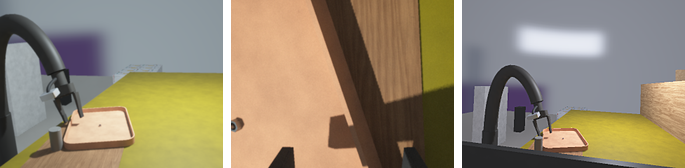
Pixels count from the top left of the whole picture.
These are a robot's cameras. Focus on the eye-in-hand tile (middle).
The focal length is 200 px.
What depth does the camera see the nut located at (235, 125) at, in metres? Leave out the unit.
0.18
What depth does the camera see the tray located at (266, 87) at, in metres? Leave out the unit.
0.17
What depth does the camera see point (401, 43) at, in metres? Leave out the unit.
0.12
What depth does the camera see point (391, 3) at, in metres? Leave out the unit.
0.12
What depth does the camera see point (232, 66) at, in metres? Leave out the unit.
0.18
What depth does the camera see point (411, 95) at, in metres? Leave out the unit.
0.13
